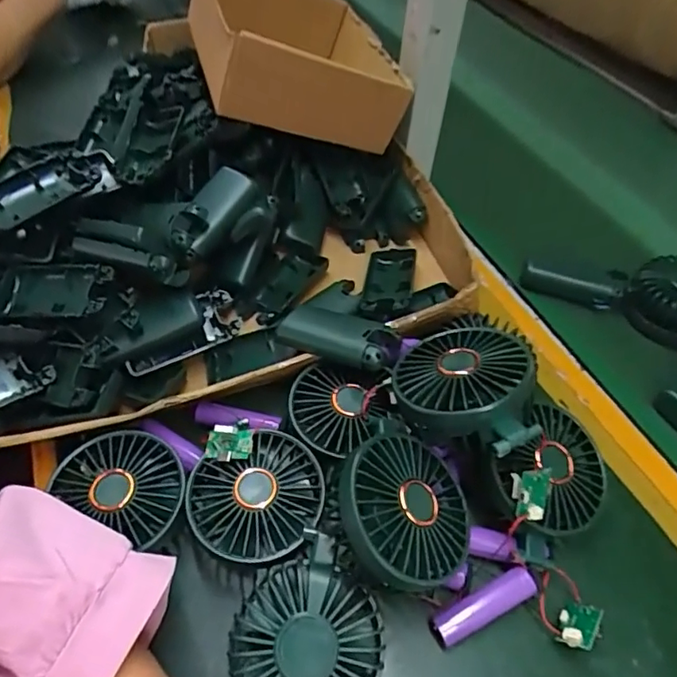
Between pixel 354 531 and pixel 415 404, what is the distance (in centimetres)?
8.5

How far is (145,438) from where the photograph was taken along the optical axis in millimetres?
370

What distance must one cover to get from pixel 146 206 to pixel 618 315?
0.44 meters

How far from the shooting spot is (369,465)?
308mm

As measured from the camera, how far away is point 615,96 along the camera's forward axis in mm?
957

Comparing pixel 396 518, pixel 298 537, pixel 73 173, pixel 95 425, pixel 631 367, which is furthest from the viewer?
pixel 631 367

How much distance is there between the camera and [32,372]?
396 millimetres

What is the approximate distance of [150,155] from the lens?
1.531 ft

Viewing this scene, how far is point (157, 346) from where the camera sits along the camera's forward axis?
417mm

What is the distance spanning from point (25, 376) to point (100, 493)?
12.1 centimetres

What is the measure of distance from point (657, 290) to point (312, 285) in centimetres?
31.6

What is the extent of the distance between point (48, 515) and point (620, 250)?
28.32 inches

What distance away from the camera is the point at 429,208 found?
51.4 cm

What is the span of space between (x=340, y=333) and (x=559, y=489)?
7.12 inches

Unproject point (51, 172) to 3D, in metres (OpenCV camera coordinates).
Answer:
(-0.238, -0.137, 0.445)

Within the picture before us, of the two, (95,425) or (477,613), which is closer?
(477,613)

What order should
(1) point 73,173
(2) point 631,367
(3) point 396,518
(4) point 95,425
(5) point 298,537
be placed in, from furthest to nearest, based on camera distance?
(2) point 631,367
(1) point 73,173
(4) point 95,425
(5) point 298,537
(3) point 396,518

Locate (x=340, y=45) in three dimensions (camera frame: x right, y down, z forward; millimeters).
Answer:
(2, -350, 642)

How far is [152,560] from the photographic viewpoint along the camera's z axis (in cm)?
31.4

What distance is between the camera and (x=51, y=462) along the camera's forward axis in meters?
0.41

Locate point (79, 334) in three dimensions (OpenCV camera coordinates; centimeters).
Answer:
(-19.1, -0.3, 39.5)

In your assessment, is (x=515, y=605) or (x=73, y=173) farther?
(x=73, y=173)

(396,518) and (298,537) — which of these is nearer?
(396,518)
